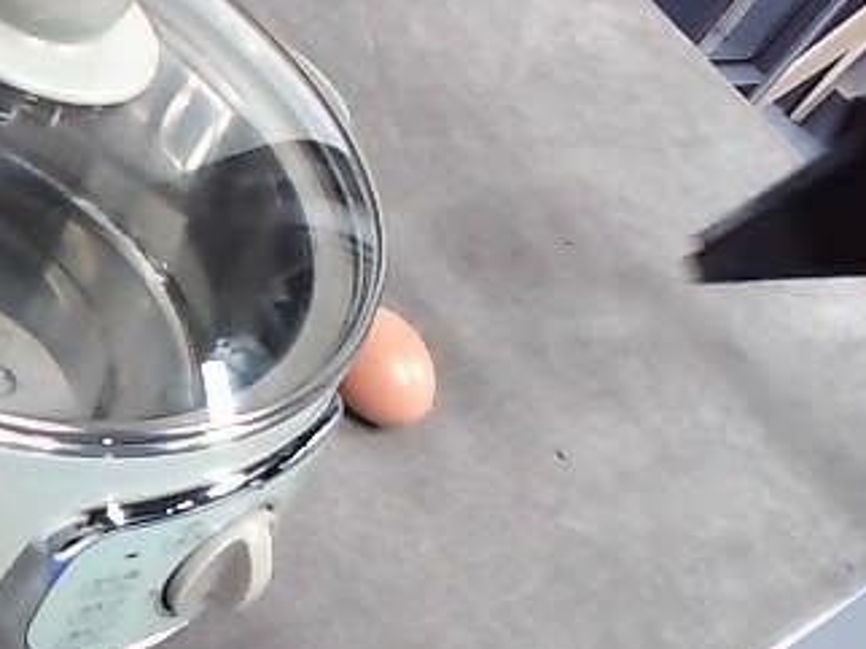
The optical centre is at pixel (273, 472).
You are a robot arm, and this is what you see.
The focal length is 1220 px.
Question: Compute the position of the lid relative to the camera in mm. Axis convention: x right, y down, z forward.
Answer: (-43, -86, 429)

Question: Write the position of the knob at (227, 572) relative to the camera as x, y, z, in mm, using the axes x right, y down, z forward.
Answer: (-13, 28, 337)

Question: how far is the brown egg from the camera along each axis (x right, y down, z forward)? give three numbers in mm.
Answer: (53, -39, 530)

